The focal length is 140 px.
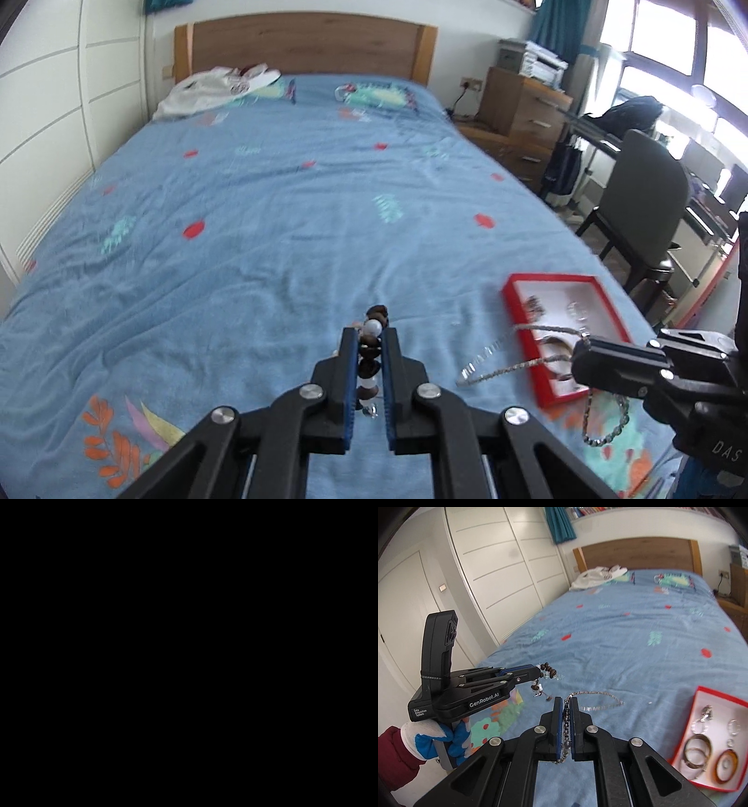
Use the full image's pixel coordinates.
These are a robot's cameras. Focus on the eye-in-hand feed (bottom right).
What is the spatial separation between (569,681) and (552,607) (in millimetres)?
831

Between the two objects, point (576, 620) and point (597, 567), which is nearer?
point (576, 620)

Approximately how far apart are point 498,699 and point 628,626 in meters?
0.543

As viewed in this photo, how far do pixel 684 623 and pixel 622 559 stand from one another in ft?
4.295

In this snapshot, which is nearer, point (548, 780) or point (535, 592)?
point (548, 780)

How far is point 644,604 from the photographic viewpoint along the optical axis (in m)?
0.655

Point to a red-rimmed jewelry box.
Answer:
(740,703)

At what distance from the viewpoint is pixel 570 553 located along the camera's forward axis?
5.391ft

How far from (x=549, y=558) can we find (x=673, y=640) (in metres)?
1.832

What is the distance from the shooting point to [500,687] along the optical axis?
12.2 cm

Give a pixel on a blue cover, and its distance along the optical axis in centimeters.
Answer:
(621, 649), 42.8 centimeters

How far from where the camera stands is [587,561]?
5.098 ft

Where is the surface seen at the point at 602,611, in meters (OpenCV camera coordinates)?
(0.208, -0.241, 0.714)

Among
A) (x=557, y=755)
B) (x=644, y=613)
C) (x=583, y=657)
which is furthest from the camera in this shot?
(x=644, y=613)

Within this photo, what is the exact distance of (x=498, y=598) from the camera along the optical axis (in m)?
1.167

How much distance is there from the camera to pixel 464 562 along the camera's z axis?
80.9cm

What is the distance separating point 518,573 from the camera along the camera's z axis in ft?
4.197

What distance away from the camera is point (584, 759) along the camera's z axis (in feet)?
0.195

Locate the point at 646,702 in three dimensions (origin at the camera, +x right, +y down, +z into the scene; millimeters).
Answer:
(180, 96, 264)
